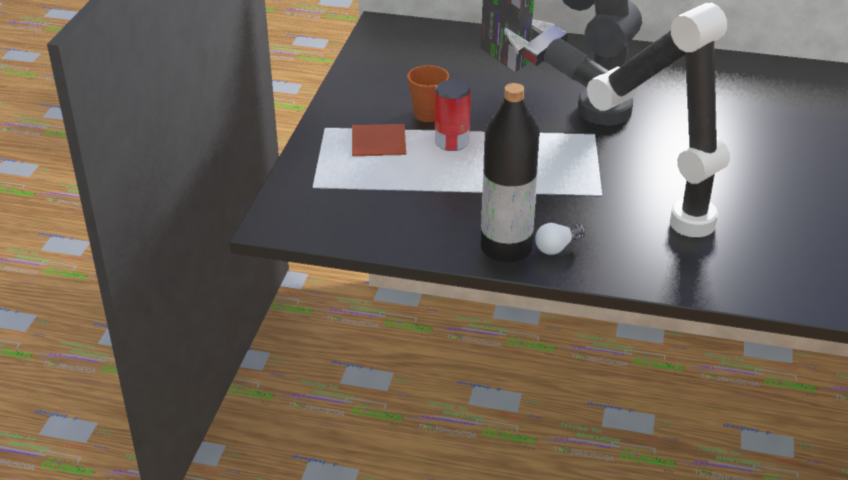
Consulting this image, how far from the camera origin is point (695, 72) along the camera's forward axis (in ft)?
6.35

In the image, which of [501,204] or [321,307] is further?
[321,307]

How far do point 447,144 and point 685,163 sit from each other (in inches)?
18.68

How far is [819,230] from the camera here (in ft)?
6.90

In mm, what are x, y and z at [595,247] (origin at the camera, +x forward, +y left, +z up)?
(2065, -292, -13)

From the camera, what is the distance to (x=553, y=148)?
7.556 ft

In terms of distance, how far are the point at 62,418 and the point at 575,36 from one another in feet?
4.88

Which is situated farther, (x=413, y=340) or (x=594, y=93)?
(x=413, y=340)

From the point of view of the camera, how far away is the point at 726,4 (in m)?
2.55

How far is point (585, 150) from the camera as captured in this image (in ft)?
7.54

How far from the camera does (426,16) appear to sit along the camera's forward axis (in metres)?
2.72

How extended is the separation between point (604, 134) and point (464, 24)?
1.704 ft

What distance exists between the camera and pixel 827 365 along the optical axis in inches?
118.51

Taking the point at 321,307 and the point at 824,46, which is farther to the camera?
the point at 321,307

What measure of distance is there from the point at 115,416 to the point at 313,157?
0.98 m

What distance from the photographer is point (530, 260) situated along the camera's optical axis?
2.04 metres

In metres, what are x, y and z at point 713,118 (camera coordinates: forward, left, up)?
(1.977, -0.472, 0.198)
